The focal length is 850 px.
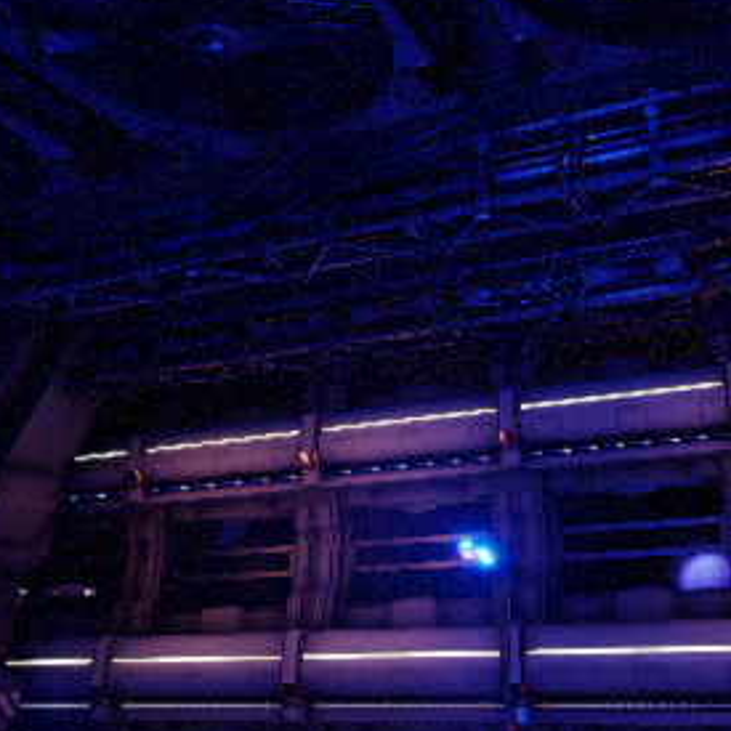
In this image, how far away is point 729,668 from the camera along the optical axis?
48.9 ft

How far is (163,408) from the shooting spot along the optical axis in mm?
24434

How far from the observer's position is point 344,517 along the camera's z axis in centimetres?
2099

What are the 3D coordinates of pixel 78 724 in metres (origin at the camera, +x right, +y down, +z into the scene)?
(-6.45, 8.23, 23.36)

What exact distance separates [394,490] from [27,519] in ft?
27.8

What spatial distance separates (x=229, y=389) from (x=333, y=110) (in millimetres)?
12399

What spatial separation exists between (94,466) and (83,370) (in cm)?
315

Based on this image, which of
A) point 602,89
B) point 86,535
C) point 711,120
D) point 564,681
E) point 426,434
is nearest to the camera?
point 711,120

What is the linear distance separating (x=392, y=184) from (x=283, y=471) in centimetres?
997

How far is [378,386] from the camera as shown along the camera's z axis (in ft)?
71.0

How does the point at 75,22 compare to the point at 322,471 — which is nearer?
the point at 75,22

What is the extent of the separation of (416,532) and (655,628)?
6.04 m

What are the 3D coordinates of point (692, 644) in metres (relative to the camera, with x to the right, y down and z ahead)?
(5.93, 4.94, 15.32)

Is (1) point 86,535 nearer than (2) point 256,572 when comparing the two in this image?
No

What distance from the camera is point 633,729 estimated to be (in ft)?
54.4

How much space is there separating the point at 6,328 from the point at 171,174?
718 centimetres

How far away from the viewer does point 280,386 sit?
23.2m

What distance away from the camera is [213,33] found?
10684mm

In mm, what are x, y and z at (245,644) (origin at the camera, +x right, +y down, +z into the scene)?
(-2322, 5817, 20246)

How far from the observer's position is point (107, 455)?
23.8m

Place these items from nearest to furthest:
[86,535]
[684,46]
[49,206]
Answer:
1. [684,46]
2. [49,206]
3. [86,535]

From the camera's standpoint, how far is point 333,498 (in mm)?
20889

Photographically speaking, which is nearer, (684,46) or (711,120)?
(684,46)
